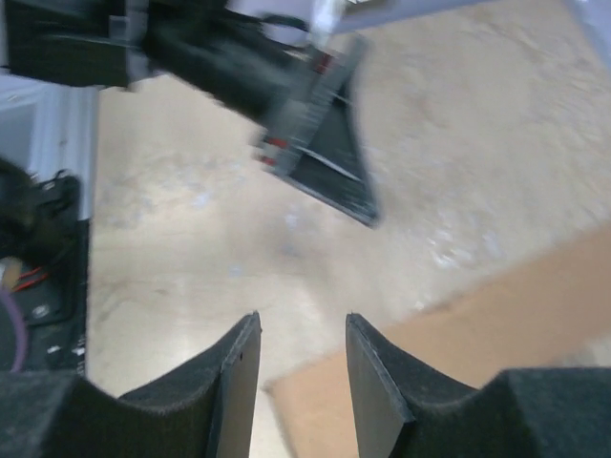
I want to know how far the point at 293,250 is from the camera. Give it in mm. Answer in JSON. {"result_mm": 490}
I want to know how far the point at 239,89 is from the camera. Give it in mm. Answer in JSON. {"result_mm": 281}
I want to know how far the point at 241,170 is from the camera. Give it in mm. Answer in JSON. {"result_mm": 546}
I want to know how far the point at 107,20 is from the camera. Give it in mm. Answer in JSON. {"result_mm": 255}
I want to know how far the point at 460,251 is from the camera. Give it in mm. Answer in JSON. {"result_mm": 464}
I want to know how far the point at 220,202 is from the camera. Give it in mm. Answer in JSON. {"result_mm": 530}
